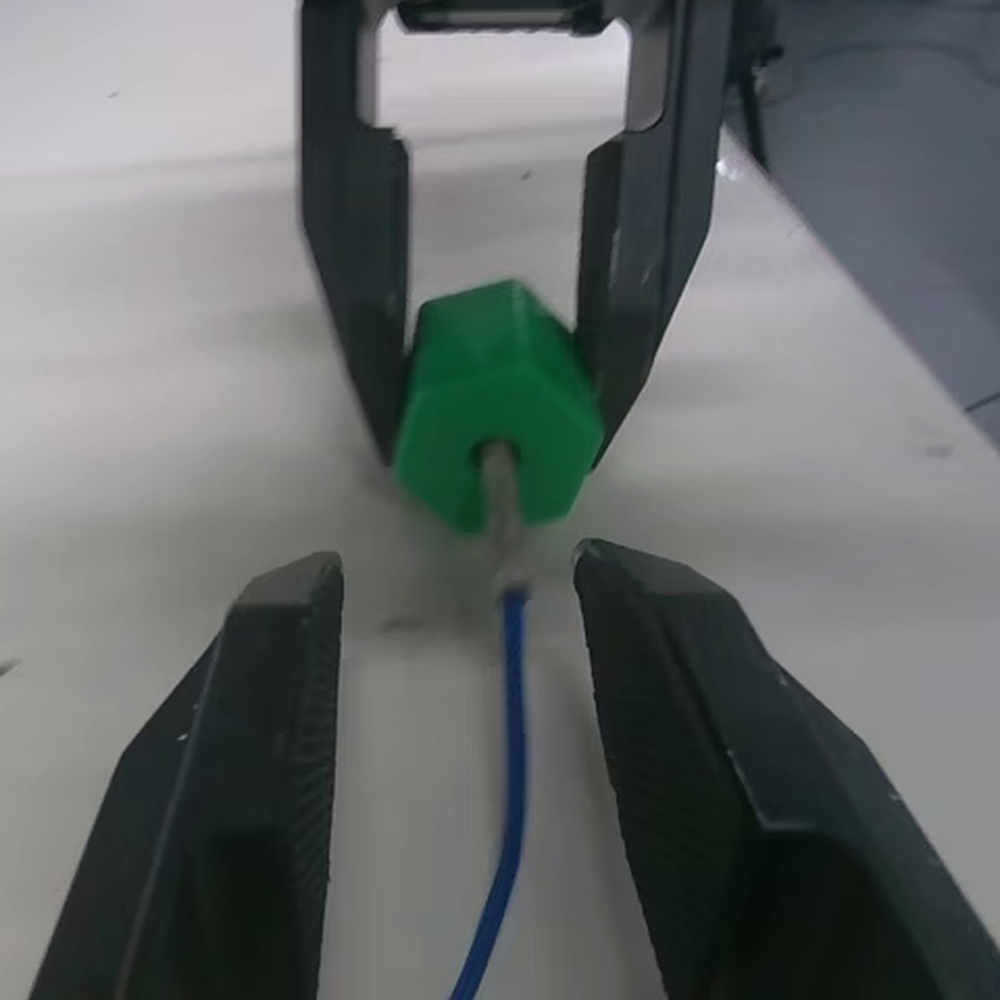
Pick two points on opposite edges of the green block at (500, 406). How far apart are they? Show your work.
Actual span ≈ 2.8 cm
Opposite edges: (400, 432), (588, 385)
Span in the image = √((588 - 400)² + (432 - 385)²) = 194 px
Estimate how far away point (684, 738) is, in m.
0.065
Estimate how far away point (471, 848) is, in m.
0.096
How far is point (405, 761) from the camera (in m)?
0.104
